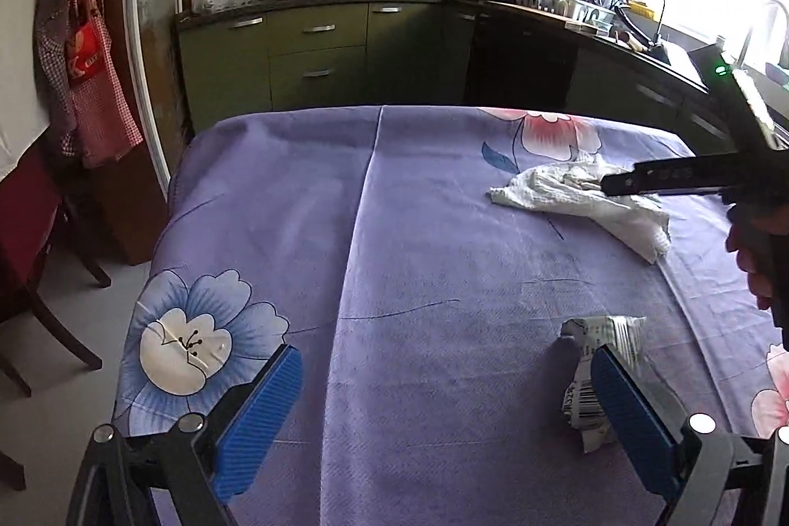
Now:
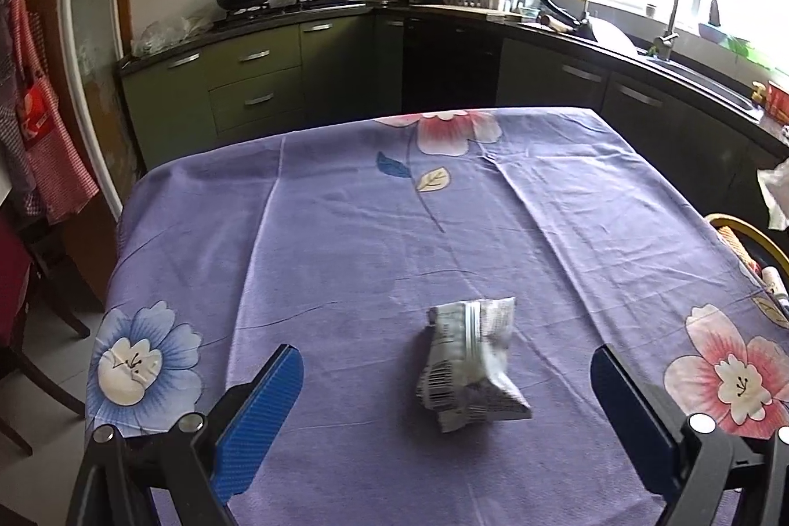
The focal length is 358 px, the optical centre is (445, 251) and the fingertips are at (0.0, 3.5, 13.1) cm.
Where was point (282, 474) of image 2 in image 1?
[397, 499]
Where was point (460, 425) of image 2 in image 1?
[598, 445]
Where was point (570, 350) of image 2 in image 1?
[683, 374]
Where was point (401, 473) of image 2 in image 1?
[534, 496]
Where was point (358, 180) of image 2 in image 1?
[463, 168]
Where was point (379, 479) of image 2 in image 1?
[510, 503]
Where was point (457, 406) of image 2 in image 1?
[601, 425]
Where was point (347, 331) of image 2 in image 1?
[474, 334]
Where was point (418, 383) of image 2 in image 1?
[565, 400]
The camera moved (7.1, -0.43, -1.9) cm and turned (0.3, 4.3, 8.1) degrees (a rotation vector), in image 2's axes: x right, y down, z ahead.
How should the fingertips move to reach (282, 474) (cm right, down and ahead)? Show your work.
Match in image 1: (397, 499)
Lens distortion: too large to triangulate
Depth ≈ 14.7 cm
Right of the camera ≈ -8.6 cm
Down from the camera ≈ 11.8 cm
Offset = (right, down, depth) - fingertips = (-8.6, 11.8, 14.7) - (0.0, 3.5, 13.1) = (-8.6, 8.3, 1.6) cm
Between the fingers? no
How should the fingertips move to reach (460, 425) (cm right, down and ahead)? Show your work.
Match in image 1: (598, 445)
Lens distortion: too large to triangulate
Depth ≈ 17.4 cm
Right of the camera ≈ 0.8 cm
Down from the camera ≈ 9.2 cm
Offset = (right, down, depth) - fingertips = (0.8, 9.2, 17.4) - (0.0, 3.5, 13.1) = (0.8, 5.7, 4.3) cm
Between the fingers? no
